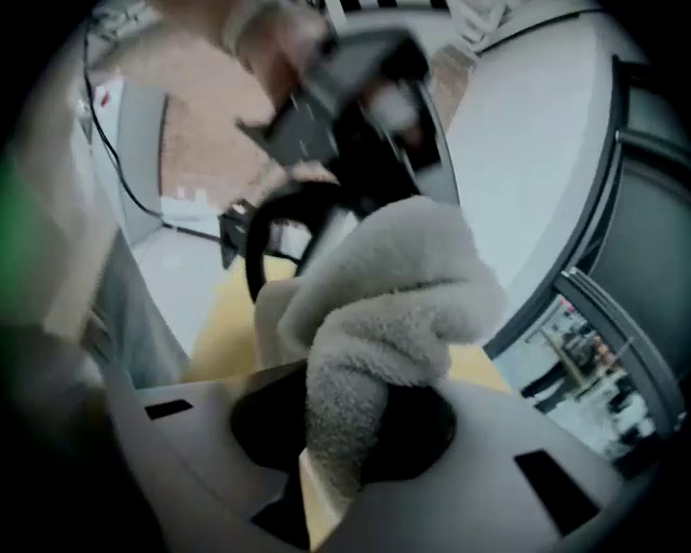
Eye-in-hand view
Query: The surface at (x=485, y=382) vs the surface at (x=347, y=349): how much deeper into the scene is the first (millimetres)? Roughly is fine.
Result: My estimate is 183 millimeters.
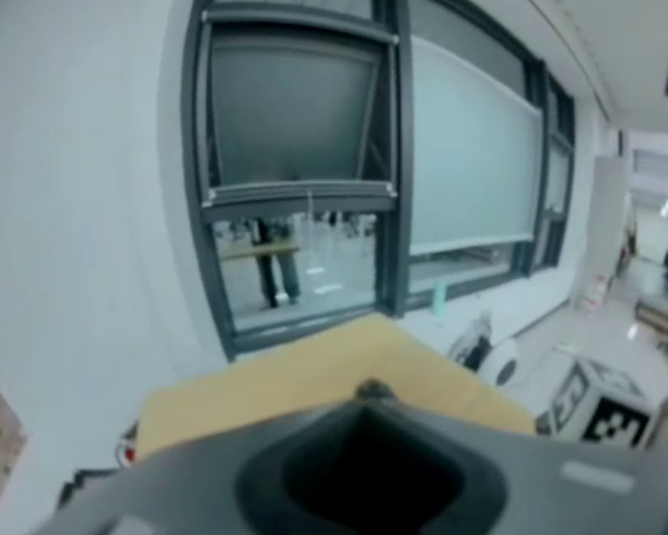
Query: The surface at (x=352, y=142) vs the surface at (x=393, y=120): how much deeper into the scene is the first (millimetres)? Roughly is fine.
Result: My estimate is 191 millimeters.
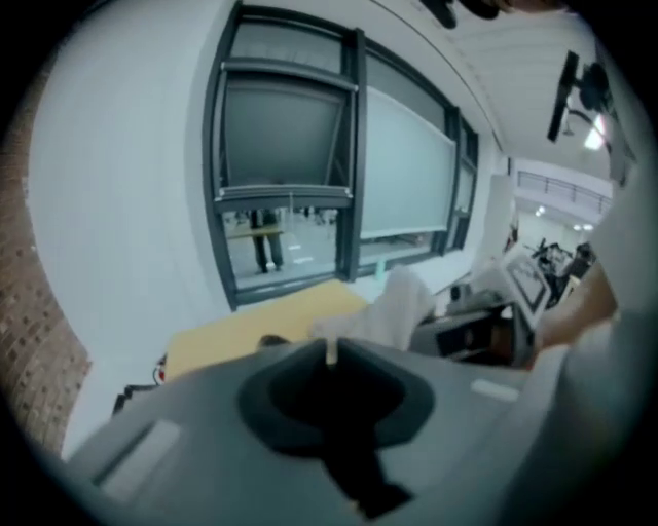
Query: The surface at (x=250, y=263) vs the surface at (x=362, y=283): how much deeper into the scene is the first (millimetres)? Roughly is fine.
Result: My estimate is 836 millimeters.
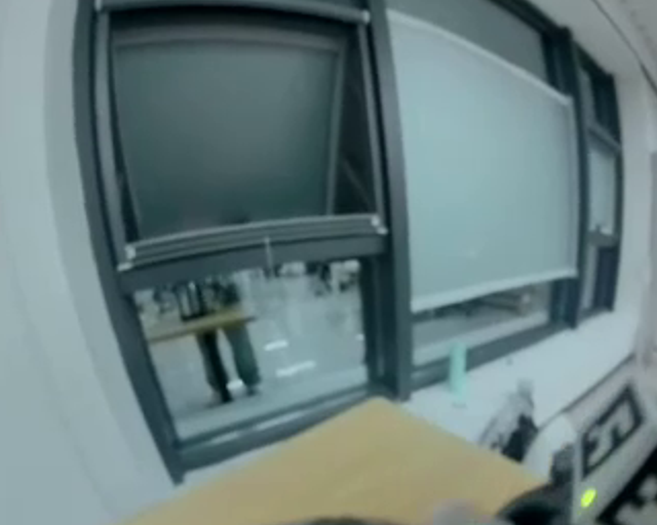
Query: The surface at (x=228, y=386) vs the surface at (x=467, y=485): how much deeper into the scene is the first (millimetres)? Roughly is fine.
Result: My estimate is 1562 millimeters.
